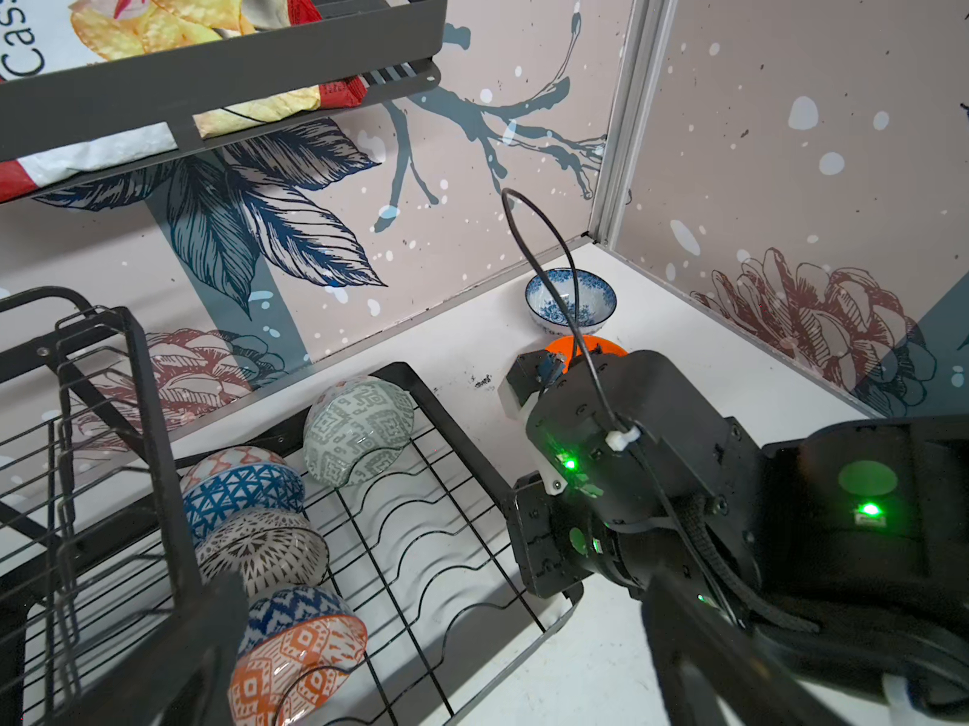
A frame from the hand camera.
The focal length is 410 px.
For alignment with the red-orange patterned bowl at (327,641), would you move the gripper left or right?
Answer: With the gripper as reference, the red-orange patterned bowl at (327,641) sits to the left.
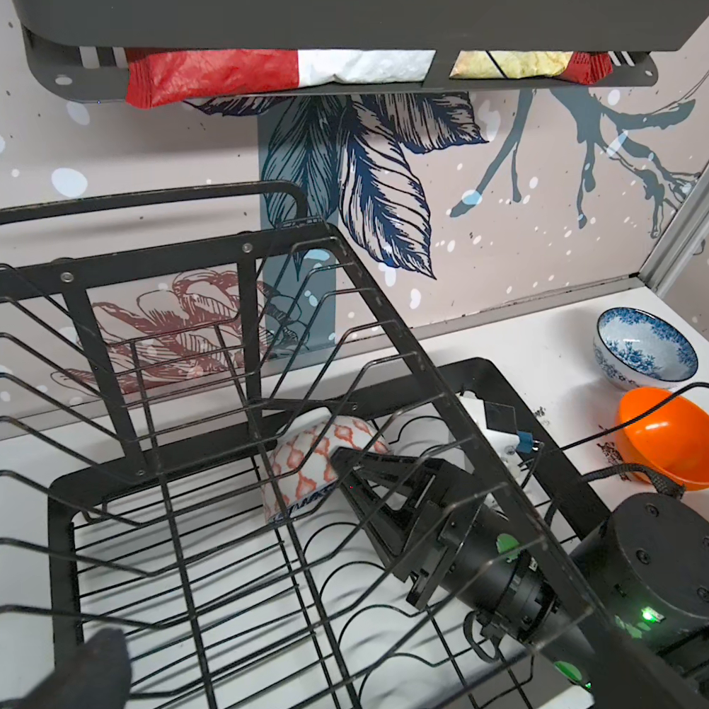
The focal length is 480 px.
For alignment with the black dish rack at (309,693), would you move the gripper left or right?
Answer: With the gripper as reference, the black dish rack at (309,693) sits to the left.
